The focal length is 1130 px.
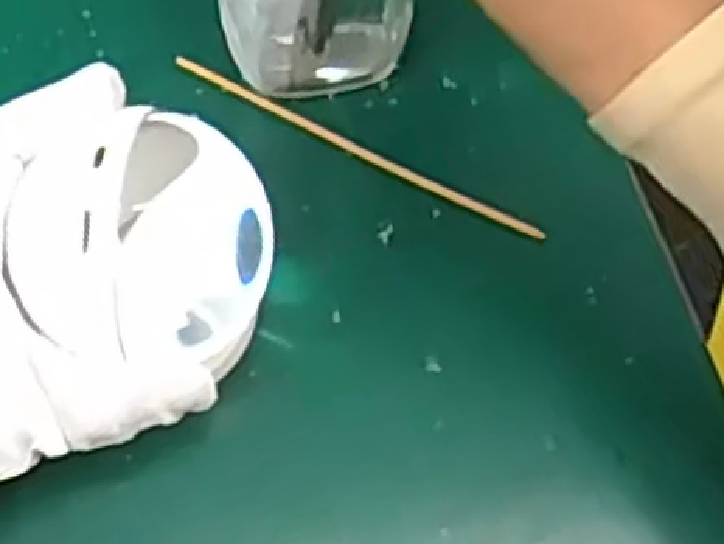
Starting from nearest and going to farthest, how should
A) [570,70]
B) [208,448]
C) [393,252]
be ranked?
[570,70], [208,448], [393,252]

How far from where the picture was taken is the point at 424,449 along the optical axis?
0.354 meters

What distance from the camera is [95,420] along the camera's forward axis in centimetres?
30.6

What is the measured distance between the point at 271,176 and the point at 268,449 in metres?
0.095

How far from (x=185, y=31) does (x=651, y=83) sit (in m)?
0.192

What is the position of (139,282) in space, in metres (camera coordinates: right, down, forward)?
(-0.063, 0.003, 0.317)

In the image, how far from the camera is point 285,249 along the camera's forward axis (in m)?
0.378

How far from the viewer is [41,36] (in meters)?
0.413

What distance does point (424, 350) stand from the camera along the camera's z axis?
1.219 ft

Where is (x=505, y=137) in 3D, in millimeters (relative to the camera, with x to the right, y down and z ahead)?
(50, -48, 412)

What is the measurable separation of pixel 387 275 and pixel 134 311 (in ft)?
0.321

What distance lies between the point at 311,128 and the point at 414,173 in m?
0.039

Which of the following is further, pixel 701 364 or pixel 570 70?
pixel 701 364

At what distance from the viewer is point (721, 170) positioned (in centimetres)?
28.8

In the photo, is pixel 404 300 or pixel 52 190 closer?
pixel 52 190

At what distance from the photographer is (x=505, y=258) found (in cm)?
39.1

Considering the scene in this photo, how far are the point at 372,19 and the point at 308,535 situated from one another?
0.186 m

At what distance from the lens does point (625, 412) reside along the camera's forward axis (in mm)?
376

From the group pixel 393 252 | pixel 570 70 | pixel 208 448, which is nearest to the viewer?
pixel 570 70

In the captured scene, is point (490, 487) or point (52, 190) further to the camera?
point (490, 487)

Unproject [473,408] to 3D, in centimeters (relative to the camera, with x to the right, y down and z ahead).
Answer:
(3.3, 4.2, 36.6)

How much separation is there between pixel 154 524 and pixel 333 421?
62mm

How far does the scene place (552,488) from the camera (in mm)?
360
